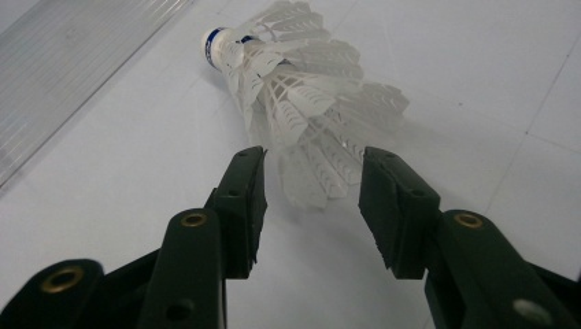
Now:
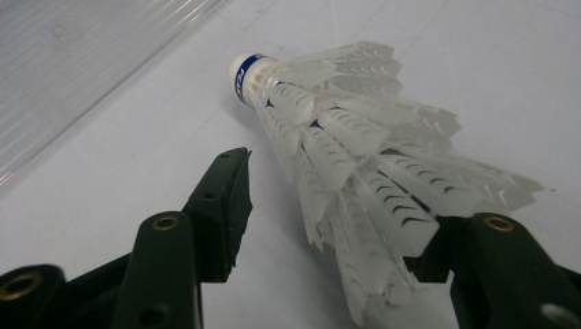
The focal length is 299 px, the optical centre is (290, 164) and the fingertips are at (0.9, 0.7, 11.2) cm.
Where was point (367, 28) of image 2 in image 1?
out of view
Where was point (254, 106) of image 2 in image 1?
[221, 69]
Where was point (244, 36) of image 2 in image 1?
[218, 18]
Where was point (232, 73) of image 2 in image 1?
[202, 45]
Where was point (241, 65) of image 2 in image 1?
[208, 37]
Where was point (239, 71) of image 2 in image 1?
[206, 43]
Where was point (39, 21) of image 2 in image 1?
[53, 27]
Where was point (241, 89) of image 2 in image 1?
[210, 57]
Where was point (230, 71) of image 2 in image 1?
[201, 44]
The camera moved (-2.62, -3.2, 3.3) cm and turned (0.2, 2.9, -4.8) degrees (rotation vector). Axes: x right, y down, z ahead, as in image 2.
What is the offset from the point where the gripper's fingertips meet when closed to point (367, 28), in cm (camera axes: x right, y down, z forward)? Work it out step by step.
Match in image 1: out of view, so can't triangulate
Depth by eye ≈ 17.3 cm
Right of the camera = (x - centre x) × depth / focal length = (367 - 290) × 17.3 / 299 = 4.5 cm
Down from the camera = (y - centre y) × depth / focal length = (28 - 164) × 17.3 / 299 = -7.9 cm
Offset = (right, down, depth) - fingertips = (4.5, -7.9, 17.3) - (0.9, 0.7, 11.2) = (3.6, -8.6, 6.1) cm
Would the fingertips close on that exact spot? no
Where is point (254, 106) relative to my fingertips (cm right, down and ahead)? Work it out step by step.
Match in image 1: (221, 69)
Lens distortion: small
With the camera's turn undone = (221, 69) rotated by (-0.2, -2.9, 4.8) degrees = (213, 63)
Disparity in y = 63 - 106 = -43 px
Pixels from centre = 63 - 164 = -101 px
Depth = (focal length × move down - pixels from centre × move ahead) / disparity = (299 × (-3.2) - (-101) × 3.3) / (-43) = (-956.8 - (-333.3)) / (-43) = -623.5 / (-43) = 14.5 cm
Right of the camera = (x - centre x) × depth / focal length = (254 - 290) × 14.5 / 299 = -1.7 cm
Down from the camera = (y - centre y) × depth / focal length = (106 - 164) × 14.5 / 299 = -2.8 cm
Offset = (right, down, depth) - fingertips = (-1.7, -2.8, 14.5) - (0.9, 0.7, 11.2) = (-2.6, -3.5, 3.3) cm
Would the fingertips close on that exact spot? no
